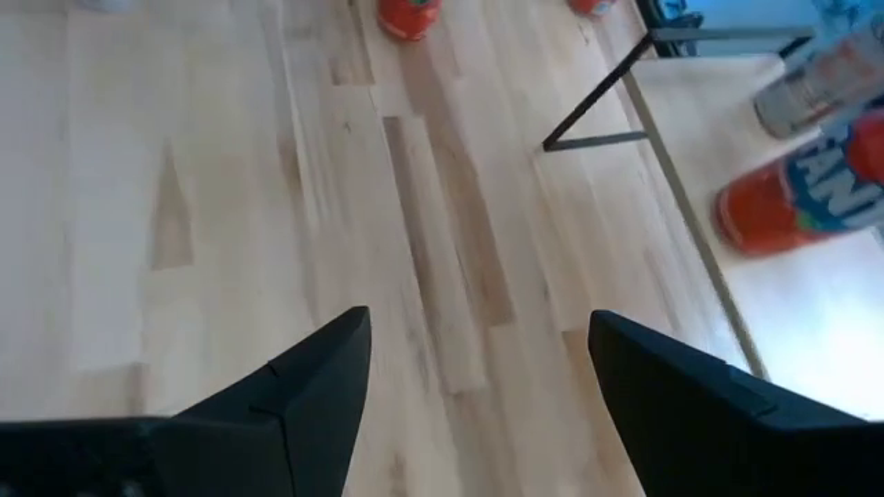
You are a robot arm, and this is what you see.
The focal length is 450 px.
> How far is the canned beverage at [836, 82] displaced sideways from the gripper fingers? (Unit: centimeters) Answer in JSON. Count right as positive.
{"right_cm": 28.9}
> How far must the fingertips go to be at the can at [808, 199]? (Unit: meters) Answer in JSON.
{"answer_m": 0.275}
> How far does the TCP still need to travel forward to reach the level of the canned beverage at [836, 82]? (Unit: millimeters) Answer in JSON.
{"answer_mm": 272}
